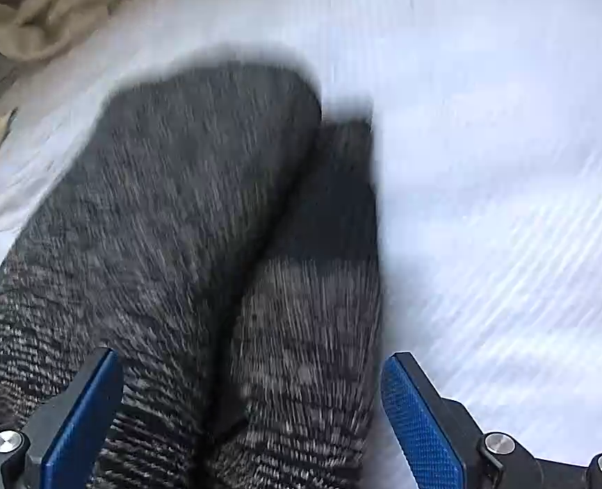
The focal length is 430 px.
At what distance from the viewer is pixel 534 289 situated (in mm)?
145

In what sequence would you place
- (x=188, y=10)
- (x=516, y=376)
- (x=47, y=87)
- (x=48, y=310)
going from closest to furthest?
(x=516, y=376) < (x=48, y=310) < (x=188, y=10) < (x=47, y=87)

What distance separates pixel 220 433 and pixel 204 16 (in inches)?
16.44

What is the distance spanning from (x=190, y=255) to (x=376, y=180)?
9.3 centimetres

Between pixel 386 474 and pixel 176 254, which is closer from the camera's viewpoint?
pixel 386 474

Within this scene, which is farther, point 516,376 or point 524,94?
point 524,94

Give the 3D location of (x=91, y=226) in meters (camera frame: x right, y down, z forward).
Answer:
(-0.101, -0.009, 0.191)

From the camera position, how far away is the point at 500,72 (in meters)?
0.193

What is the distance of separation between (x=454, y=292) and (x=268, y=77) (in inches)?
6.22

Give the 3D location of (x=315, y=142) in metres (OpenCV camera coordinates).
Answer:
(0.008, -0.053, 0.220)

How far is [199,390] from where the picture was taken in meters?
0.147

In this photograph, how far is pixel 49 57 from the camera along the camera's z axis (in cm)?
69.1

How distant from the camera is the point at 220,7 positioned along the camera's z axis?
0.398 metres

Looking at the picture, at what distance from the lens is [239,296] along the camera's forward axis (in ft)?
0.567

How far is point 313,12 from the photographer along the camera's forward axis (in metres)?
0.301

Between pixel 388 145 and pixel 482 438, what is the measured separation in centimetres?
16.0

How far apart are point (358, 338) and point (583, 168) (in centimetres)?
12.0

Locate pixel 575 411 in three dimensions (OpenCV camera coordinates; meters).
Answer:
(0.097, 0.056, 0.119)

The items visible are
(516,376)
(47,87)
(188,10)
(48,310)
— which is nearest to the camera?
(516,376)

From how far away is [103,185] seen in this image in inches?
8.19

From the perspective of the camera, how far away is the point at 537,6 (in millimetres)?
198

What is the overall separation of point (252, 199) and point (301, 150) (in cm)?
4.0
